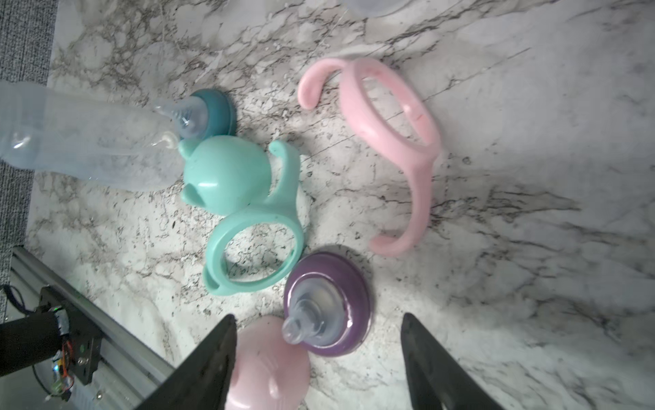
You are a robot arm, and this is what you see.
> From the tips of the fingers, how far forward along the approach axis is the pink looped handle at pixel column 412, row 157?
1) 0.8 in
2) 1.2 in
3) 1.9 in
3
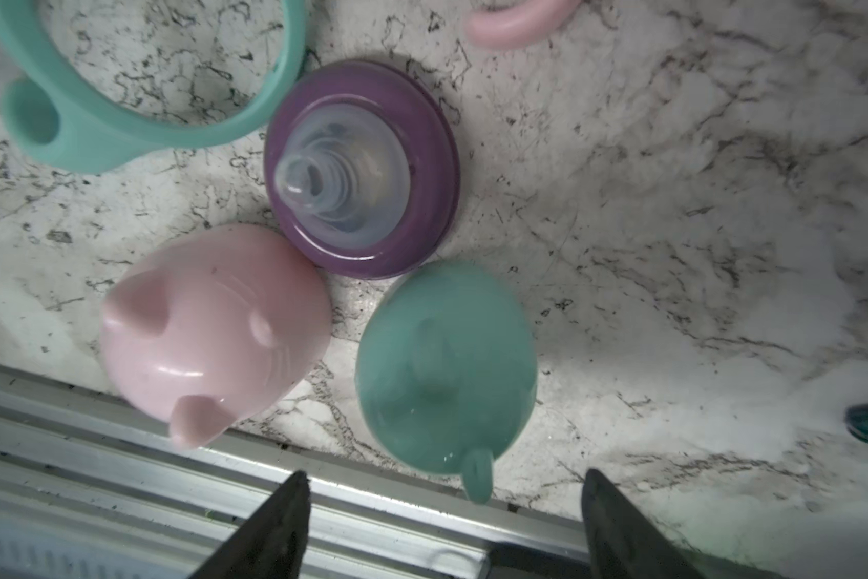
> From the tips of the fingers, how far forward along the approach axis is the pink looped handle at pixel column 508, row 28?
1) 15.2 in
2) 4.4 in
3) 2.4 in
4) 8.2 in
3
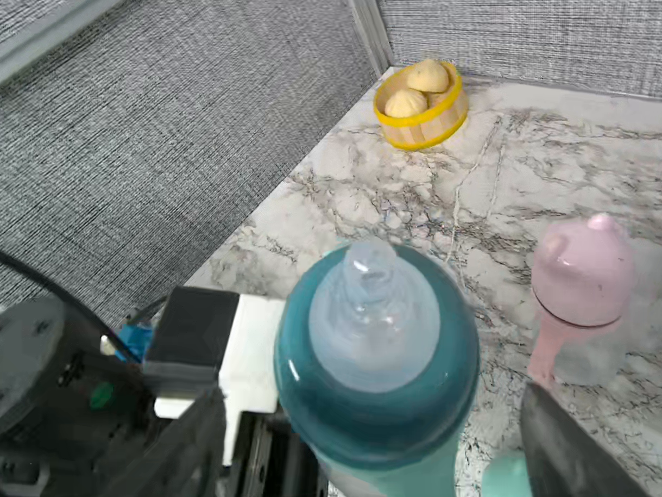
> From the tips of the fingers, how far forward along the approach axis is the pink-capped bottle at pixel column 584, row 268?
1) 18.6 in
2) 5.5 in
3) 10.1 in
2
